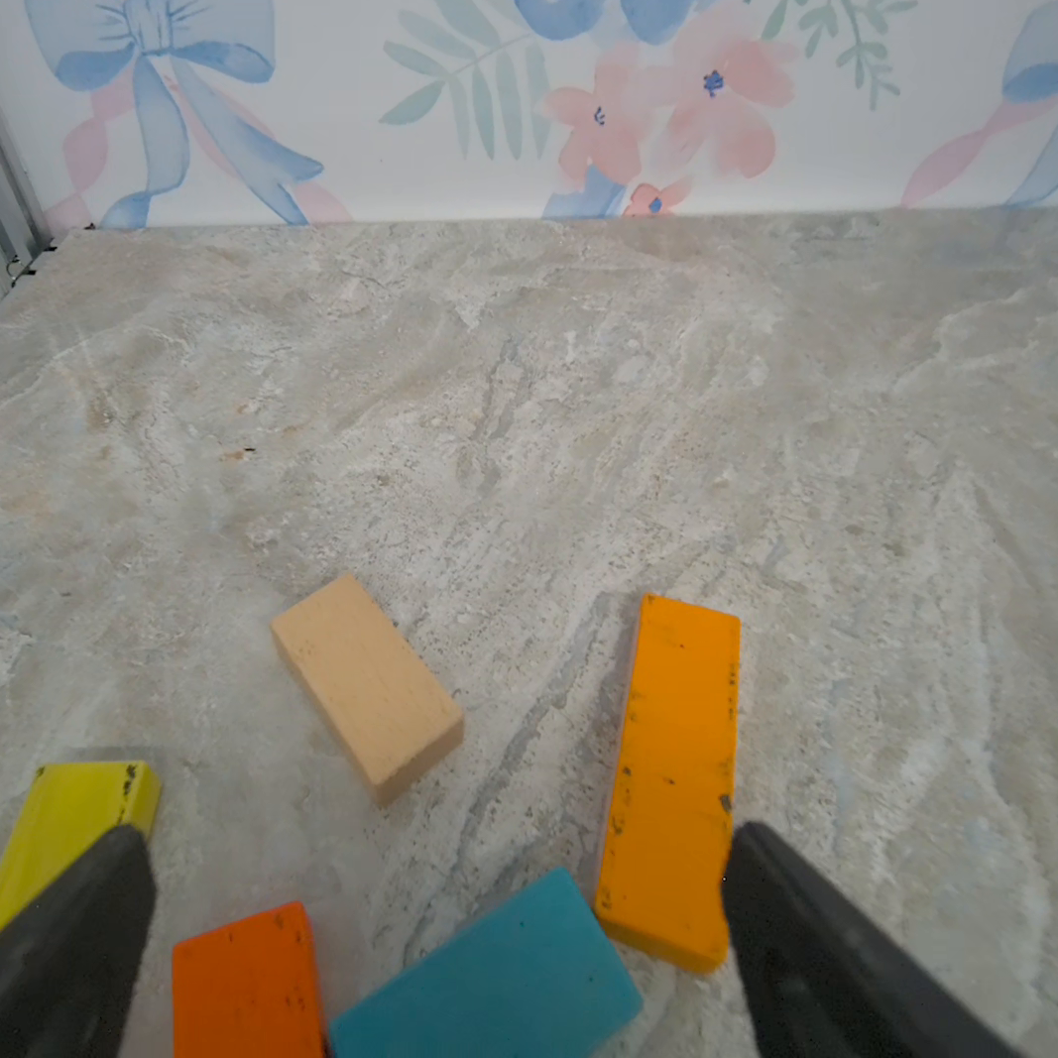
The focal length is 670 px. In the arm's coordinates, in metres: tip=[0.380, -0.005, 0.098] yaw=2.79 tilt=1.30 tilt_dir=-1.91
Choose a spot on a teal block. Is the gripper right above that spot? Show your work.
Teal block: pixel (488, 986)
Going straight down, the gripper lands at: (461, 975)
Error right in the image ≈ 0.006 m
Error up in the image ≈ -0.001 m
Image right, in the arm's axes = (cos(yaw), sin(yaw)) = (cos(2.79), sin(2.79)) = (-0.939, 0.344)
Image up, in the arm's axes = (-sin(yaw), cos(yaw)) = (-0.344, -0.939)
Move = error right × image right + error up × image up = 0.006 × (-0.939, 0.344) + (-0.001) × (-0.344, -0.939) = (-0.005, 0.003) m
Goal = tip + move = (0.380, -0.005) + (-0.005, 0.003) = (0.375, -0.002) m
Length of the move = √((-0.005)² + 0.003²) = 0.006 m
Lined up (within 0.02 m)? 0.006 < 0.02, so yes
